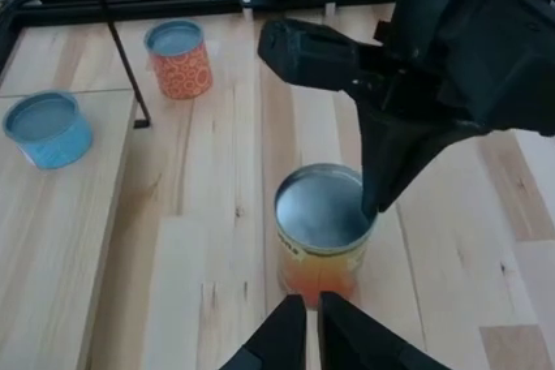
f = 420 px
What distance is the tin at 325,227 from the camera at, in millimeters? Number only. 286
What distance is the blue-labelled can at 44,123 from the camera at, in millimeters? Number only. 365
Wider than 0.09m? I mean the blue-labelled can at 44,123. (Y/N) N
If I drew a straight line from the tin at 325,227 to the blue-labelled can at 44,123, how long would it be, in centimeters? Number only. 26.3
